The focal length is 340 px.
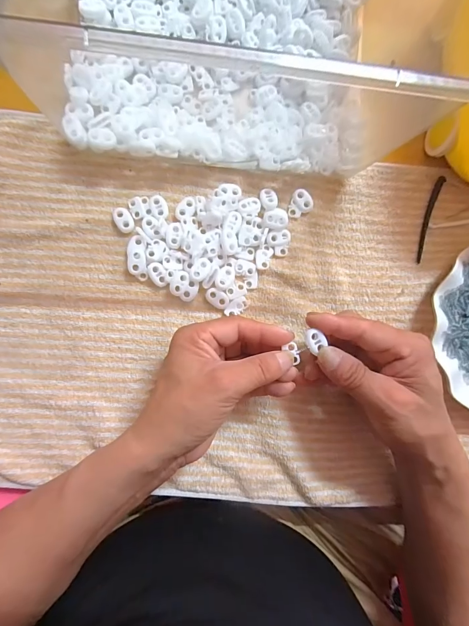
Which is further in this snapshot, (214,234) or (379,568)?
(379,568)

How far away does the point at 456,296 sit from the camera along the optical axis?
0.32 meters

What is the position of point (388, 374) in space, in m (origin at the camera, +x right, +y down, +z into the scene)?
(0.115, 0.048, 0.256)

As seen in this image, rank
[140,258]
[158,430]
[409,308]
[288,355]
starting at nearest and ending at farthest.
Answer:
[158,430] → [288,355] → [140,258] → [409,308]

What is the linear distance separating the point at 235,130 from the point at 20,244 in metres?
0.21

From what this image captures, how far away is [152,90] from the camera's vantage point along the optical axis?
31.0cm

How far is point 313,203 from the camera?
328 millimetres

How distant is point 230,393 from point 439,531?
0.21 metres

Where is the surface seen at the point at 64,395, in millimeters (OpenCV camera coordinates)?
(-148, 72, 278)

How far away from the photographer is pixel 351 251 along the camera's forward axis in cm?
33.4

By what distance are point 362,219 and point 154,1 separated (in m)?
0.27

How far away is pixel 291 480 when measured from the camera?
300 millimetres

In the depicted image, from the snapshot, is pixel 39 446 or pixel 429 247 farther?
pixel 429 247

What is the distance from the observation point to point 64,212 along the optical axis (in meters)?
0.29

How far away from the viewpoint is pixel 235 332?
0.835ft

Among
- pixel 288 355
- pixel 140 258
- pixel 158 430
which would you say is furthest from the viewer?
pixel 140 258

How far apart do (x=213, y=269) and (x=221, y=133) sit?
0.12 metres

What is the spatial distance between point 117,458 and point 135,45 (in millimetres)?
231

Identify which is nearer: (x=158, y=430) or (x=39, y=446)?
(x=158, y=430)

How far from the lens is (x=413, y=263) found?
0.34m

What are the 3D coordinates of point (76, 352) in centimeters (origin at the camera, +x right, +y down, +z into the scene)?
(-14.0, 3.6, 28.5)

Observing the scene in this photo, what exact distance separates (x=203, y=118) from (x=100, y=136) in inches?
3.70

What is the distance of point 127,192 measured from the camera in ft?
1.00
